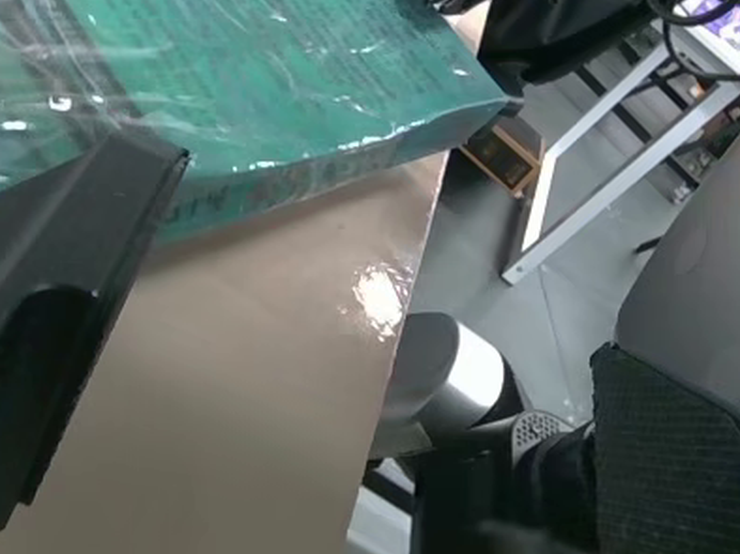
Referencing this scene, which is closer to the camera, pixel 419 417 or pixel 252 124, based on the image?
pixel 252 124

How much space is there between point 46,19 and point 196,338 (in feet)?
0.31

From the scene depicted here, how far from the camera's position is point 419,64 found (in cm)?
29.6

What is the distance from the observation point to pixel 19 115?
0.15 meters

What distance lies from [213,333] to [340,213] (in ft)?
0.28

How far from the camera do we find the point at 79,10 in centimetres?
18.4

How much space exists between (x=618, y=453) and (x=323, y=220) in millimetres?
185

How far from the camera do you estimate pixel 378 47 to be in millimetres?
283

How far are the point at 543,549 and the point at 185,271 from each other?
185 mm

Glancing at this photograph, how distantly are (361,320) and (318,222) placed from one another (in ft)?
0.13

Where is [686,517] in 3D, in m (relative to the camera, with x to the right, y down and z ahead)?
(0.035, 0.027, 0.085)

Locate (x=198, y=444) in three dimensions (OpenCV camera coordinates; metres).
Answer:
(-0.045, 0.044, 0.195)

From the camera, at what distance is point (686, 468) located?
3.44 inches

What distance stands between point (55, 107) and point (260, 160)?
0.06 m

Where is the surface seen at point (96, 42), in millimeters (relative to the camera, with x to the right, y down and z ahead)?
(-69, -60, 181)

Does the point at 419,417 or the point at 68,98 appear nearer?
the point at 68,98

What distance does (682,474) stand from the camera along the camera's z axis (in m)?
0.09

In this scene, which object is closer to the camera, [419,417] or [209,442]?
[209,442]

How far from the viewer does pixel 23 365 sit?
0.06 metres

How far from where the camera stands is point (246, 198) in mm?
215

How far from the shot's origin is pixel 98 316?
64 millimetres
